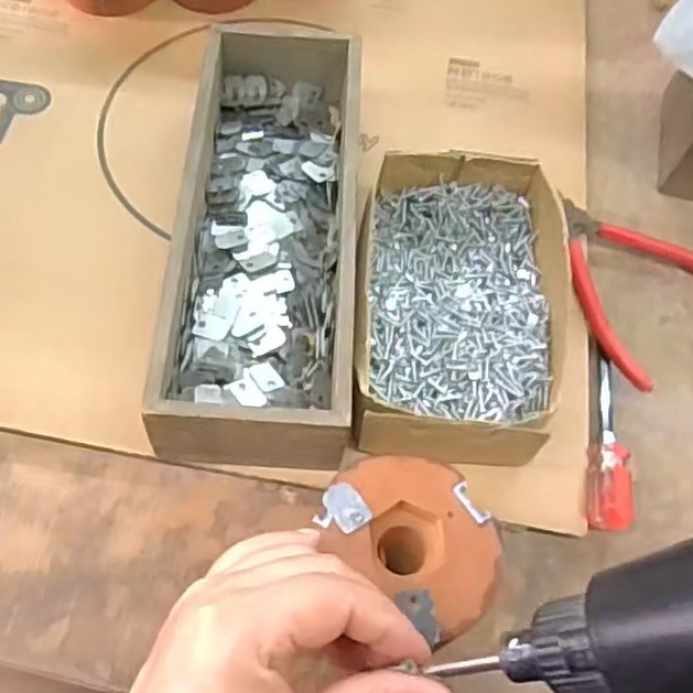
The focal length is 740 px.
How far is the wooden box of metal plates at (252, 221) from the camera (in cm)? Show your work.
Edges: (265, 29), (244, 465)
Real span ≈ 26.4 cm
Span in the image = √((265 - 244)² + (465 - 29)²) = 437 px
Depth = focal length · real span / span in the image = 740 · 26.4 / 437 = 44.7 cm
